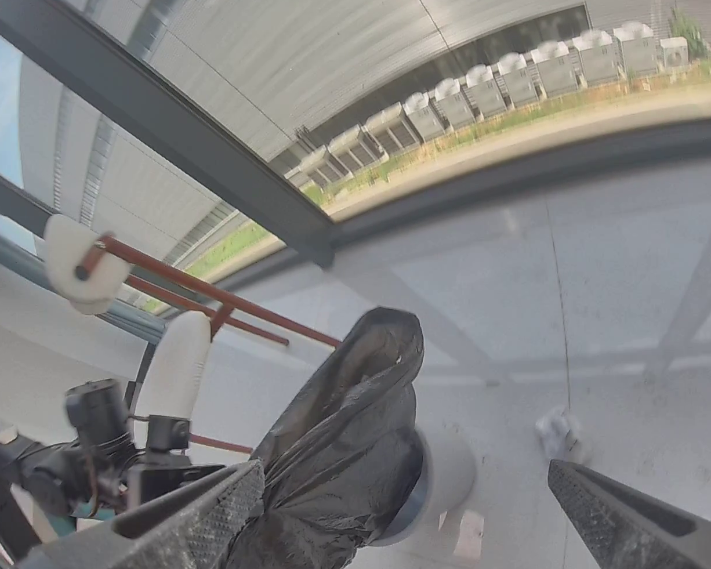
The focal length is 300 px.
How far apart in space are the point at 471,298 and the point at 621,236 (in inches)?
15.63

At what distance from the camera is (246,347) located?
1372 millimetres

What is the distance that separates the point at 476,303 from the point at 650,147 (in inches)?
24.13

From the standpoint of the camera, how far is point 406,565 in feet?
1.55

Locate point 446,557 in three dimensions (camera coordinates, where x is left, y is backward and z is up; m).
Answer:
(-0.163, -0.436, -0.543)

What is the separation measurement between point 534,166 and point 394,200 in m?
0.47

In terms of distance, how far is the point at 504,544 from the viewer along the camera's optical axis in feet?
1.26

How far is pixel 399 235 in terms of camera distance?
1033mm

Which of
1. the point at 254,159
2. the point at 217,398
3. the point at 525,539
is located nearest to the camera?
the point at 525,539

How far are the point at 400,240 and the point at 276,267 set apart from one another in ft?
2.37

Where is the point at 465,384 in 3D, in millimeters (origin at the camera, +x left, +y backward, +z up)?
(-241, -612, -222)

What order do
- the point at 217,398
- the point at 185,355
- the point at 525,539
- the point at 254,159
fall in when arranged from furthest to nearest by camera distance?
1. the point at 217,398
2. the point at 254,159
3. the point at 185,355
4. the point at 525,539

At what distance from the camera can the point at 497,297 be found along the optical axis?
66.8 centimetres

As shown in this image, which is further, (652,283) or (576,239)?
(576,239)

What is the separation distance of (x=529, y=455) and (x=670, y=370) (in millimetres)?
314

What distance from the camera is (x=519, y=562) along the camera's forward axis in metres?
0.35

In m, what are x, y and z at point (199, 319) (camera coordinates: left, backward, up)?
(0.334, -0.616, -0.069)

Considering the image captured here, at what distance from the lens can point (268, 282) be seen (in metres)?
1.55

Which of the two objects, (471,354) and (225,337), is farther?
(225,337)

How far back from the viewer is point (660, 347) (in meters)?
0.37

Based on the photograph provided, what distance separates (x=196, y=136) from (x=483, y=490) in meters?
1.12

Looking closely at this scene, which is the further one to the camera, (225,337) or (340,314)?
(225,337)

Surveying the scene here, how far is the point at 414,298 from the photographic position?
33.22 inches
